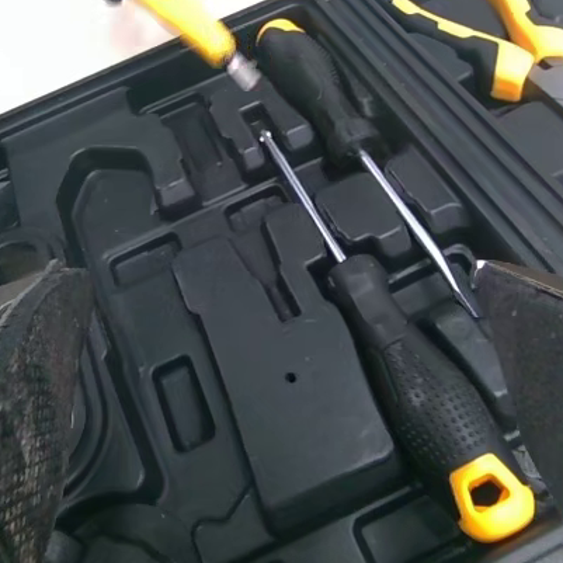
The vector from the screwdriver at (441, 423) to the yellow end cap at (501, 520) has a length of 0.026 meters.
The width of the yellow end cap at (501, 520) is 0.017 meters.
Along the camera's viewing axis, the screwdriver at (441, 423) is 0.150 meters out.
